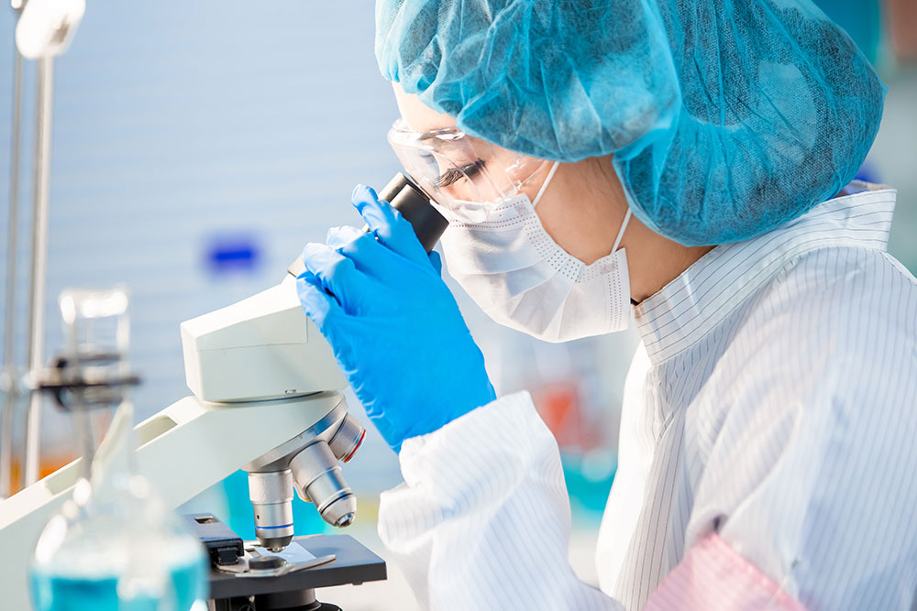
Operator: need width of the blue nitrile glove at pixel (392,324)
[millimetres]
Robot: 80 mm
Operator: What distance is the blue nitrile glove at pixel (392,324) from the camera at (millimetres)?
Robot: 792 mm
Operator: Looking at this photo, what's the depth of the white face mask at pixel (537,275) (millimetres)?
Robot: 830 mm
